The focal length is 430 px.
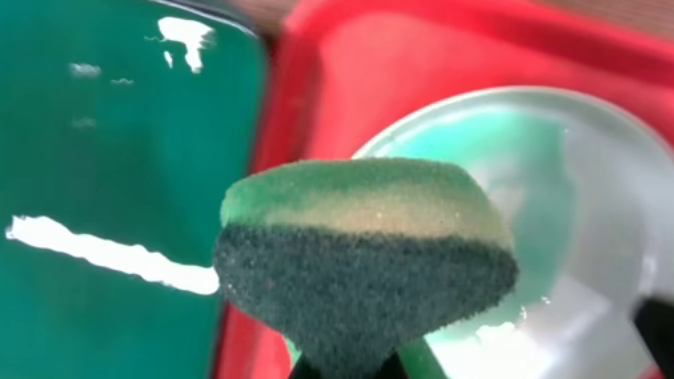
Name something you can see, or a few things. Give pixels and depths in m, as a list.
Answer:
- green-smeared plate (605, 218): 0.190 m

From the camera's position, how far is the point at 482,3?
159mm

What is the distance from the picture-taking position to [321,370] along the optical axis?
72 millimetres

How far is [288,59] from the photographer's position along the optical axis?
173 millimetres

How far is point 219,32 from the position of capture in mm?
172

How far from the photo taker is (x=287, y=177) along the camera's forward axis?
0.253 ft

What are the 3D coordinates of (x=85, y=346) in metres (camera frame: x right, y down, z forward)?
(-0.130, 0.082, 0.225)

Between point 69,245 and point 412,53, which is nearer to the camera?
point 412,53

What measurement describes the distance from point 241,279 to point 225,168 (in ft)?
0.40

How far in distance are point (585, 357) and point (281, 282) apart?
0.21m

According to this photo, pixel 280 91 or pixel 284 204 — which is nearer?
pixel 284 204

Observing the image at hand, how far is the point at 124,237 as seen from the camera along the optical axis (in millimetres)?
202

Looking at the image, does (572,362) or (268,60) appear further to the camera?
(572,362)

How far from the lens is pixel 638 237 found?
0.19m

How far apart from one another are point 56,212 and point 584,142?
0.769ft

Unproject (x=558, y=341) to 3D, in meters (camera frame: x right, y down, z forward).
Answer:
(0.112, 0.077, 0.210)

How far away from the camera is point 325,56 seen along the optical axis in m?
0.17

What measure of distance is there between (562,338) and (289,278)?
195 mm
